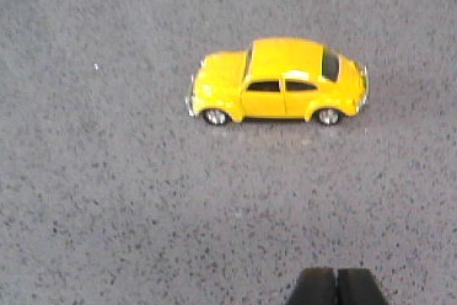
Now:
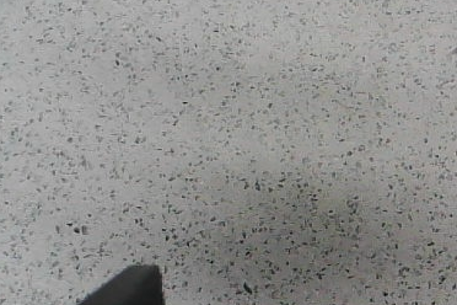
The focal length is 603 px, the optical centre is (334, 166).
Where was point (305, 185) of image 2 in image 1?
out of view
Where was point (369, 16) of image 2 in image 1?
[295, 155]
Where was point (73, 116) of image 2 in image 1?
[10, 289]
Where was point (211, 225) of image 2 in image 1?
out of view
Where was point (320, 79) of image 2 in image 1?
[253, 219]
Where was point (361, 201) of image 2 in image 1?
out of view
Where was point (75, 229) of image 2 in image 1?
out of view
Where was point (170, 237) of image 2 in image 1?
out of view
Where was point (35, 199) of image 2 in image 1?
out of view
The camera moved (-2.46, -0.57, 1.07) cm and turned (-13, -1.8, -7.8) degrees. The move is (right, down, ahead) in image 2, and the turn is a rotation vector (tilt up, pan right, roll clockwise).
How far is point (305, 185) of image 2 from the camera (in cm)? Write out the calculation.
Same point in image 1: out of view, so can't triangulate
Depth ≈ 29.7 cm
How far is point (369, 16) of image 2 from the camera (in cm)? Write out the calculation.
Same point in image 1: (295, 155)
Lens distortion: small
Without the rotation = (295, 155) rotated by (13, 1.8, 7.8) degrees = (325, 12)
Parallax in x = 325 - 369 = -44 px
Pixels from centre = 325 - 334 = -9 px
Depth = (focal length * move right - pixels from centre * move ahead) / parallax = (603 * (-2.46) - (-9) * 1.07) / (-44) = (-1483.38 - (-9.63)) / (-44) = -1473.75 / (-44) = 33.5 cm
